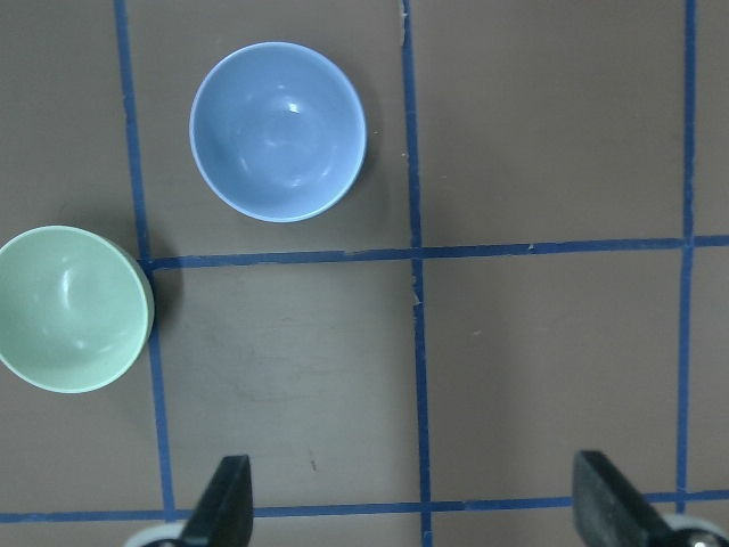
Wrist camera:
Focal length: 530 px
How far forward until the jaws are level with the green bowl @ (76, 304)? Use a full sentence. Ignoring sideways offset, the green bowl is ahead of the fingertips along the tool axis by 306 mm.
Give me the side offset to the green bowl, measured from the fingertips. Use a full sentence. Seen from the wrist camera, the green bowl is offset from the fingertips by 272 mm to the left.
